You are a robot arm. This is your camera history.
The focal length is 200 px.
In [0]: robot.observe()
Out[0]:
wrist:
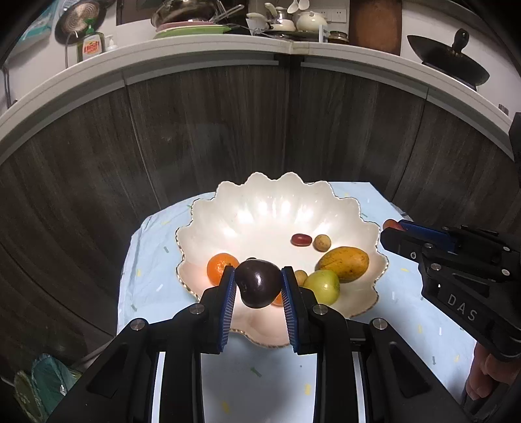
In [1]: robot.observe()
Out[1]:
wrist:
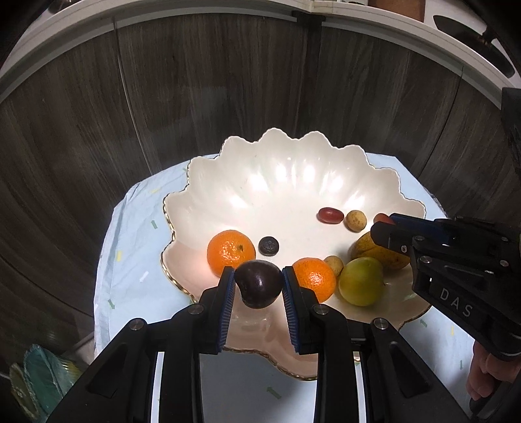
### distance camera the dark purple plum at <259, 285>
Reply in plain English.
Close to 10.2 cm.

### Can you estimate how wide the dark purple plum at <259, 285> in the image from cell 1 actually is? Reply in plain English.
My estimate is 2.6 cm.

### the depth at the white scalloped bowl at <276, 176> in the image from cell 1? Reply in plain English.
About 26.2 cm.

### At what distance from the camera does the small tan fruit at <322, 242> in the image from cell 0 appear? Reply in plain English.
Estimated at 28.9 cm.

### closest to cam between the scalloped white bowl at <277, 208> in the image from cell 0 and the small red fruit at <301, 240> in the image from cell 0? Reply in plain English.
Pretty sure it's the small red fruit.

